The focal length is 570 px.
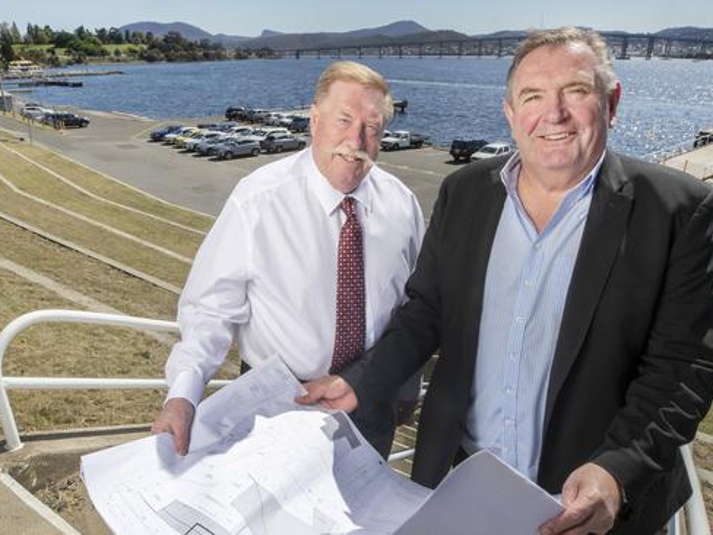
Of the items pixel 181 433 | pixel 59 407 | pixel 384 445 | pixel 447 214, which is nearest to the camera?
pixel 181 433

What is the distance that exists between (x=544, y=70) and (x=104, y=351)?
5833mm

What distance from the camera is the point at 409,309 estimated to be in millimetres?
2285

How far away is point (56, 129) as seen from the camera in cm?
4739

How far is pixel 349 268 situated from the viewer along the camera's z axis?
262cm

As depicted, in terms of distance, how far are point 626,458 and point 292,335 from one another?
144 cm

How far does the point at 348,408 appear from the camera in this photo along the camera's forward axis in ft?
6.93

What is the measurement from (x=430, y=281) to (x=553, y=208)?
0.54 m

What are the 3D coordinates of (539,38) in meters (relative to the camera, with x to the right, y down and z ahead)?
(0.63, -0.78, 1.94)

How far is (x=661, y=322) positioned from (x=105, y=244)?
13.3 meters

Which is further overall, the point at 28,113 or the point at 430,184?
the point at 28,113

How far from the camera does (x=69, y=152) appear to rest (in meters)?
34.4

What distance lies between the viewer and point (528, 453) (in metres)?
2.06

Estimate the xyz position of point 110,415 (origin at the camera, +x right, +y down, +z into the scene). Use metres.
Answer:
(-2.03, 1.22, 4.71)

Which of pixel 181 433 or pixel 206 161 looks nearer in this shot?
pixel 181 433

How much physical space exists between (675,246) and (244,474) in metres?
1.48

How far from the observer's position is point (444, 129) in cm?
7413

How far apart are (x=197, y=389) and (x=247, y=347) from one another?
0.60 metres

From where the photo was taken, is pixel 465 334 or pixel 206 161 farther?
pixel 206 161

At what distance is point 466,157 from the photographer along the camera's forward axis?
37.5m

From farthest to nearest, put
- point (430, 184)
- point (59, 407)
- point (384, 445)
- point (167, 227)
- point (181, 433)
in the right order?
1. point (430, 184)
2. point (167, 227)
3. point (59, 407)
4. point (384, 445)
5. point (181, 433)

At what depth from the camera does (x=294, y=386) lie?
207cm

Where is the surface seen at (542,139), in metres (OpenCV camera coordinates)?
(0.63, -0.44, 1.93)
